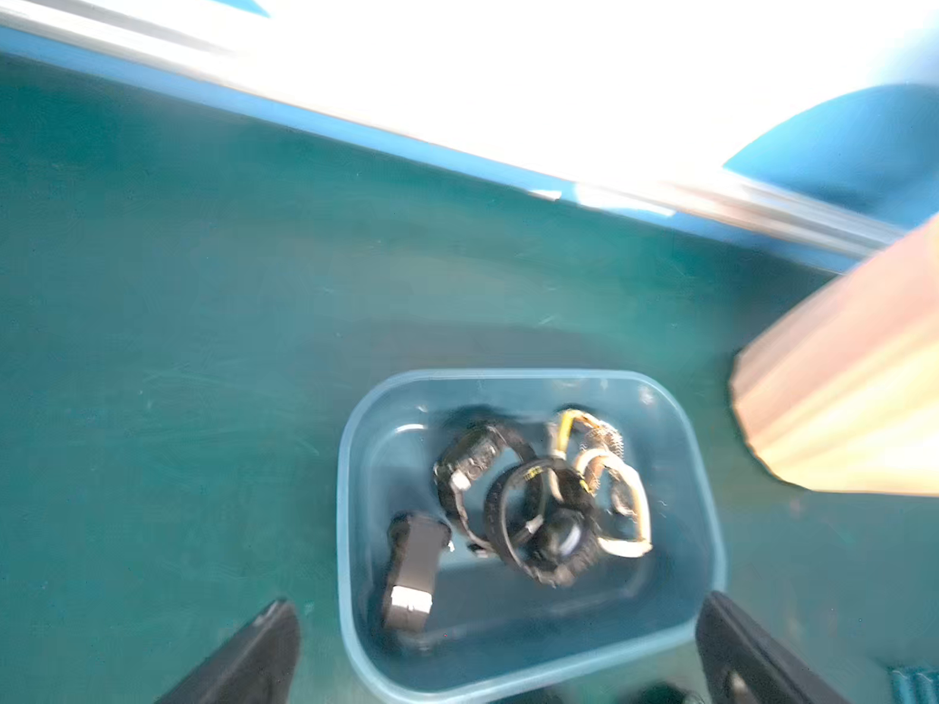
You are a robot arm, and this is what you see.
**Question:** Does pushing the gripper 40 centimeters ahead make its fingertips undershoot the peach flowerpot at (879, 402)? (yes/no)
**Answer:** no

**Question:** How must the blue box at (514, 635) translate in the camera frame (left/right, up/down, forward/back) to arrive where the peach flowerpot at (879, 402) is? Give it in cm.
**Answer:** 25.3 centimeters right, 14.0 centimeters up, 1.5 centimeters forward

